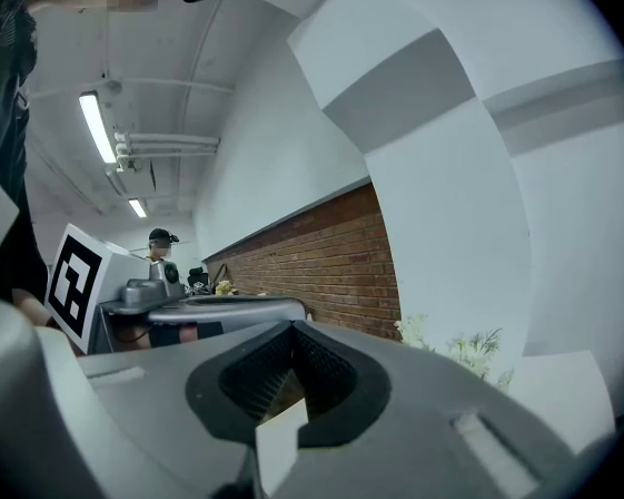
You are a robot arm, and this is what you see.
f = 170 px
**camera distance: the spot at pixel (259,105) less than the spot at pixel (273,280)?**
Yes

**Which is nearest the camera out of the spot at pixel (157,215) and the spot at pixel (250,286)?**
The spot at pixel (250,286)

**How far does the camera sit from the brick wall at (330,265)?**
101.1 centimeters

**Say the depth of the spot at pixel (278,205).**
103.7 centimeters

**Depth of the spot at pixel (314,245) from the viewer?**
108.2 centimeters

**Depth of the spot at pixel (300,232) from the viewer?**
114.9 centimeters

